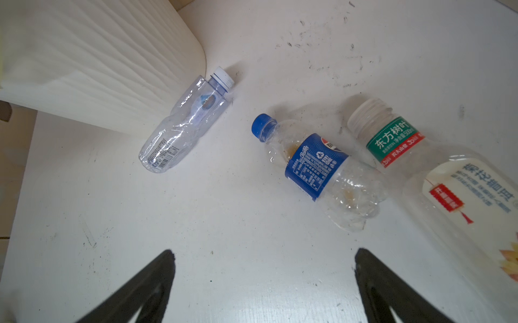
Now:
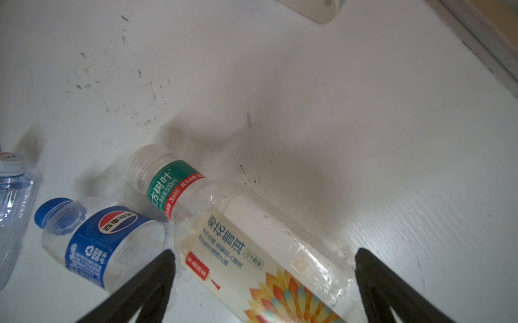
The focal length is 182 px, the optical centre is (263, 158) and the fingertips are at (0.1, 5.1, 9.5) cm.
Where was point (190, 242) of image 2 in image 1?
[439, 177]
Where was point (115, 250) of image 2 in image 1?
[343, 162]
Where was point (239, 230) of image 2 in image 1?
[507, 183]
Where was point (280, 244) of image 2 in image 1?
out of view
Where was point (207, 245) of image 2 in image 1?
[467, 183]
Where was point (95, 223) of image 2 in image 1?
[319, 139]
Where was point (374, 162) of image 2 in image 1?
out of view
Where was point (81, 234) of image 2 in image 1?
[311, 142]
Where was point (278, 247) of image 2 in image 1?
out of view
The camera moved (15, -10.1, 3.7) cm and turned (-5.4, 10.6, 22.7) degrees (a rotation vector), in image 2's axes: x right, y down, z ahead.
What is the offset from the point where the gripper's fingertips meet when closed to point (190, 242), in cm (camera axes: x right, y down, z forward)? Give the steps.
Match in image 1: (439, 177)
Lens distortion: small
With the camera's turn undone = (439, 177) rotated by (5.4, -10.6, -22.7) degrees = (377, 104)
Shift in x = 377 − 190 = 187 px
Pixels from centre = 377 − 263 = 114 px
Depth = (focal length × move right − pixels from centre × move ahead) / shift = (182 × 15 − 114 × 3.7) / 187 = (2730 − 421.8) / 187 = 2308.2 / 187 = 12.3 cm
Right of the camera ≈ -5.0 cm
Down from the camera ≈ 5.4 cm
From the fingertips = (right, down, depth) − fingertips = (-5.0, 5.4, 12.3) − (0.1, 5.1, 9.5) = (-5.1, 0.3, 2.8) cm
Is that point where the fingertips would close? no
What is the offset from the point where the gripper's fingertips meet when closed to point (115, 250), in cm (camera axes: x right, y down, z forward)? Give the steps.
Match in image 1: (343, 162)
Lens distortion: small
With the camera's turn undone = (343, 162) rotated by (5.4, -10.6, -22.7) degrees = (299, 122)
Shift in x = 299 − 115 = 184 px
Pixels from centre = 299 − 263 = 36 px
Depth = (focal length × move right − pixels from centre × move ahead) / shift = (182 × 15 − 36 × 3.7) / 184 = (2730 − 133.2) / 184 = 2596.8 / 184 = 14.1 cm
Right of the camera ≈ -11.5 cm
Down from the camera ≈ 6.7 cm
From the fingertips = (right, down, depth) − fingertips = (-11.5, 6.7, 14.1) − (0.1, 5.1, 9.5) = (-11.6, 1.6, 4.6) cm
Is that point where the fingertips would close? no
